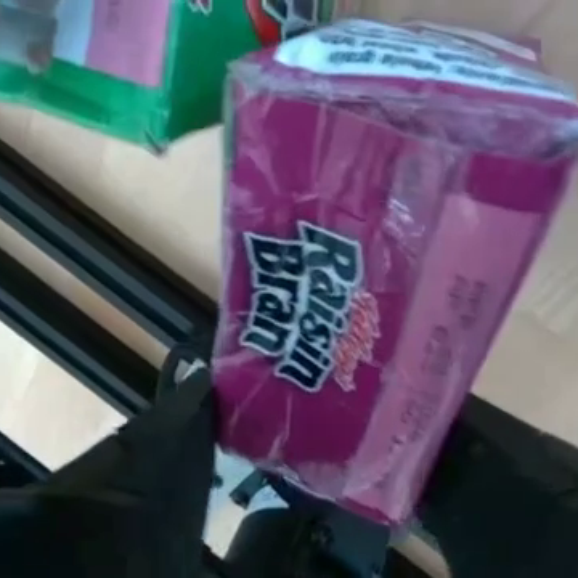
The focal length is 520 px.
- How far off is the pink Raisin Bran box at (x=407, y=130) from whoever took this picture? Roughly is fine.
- The depth is 6 cm.
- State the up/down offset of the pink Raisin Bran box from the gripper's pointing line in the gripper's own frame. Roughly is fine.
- Go 5 cm up.
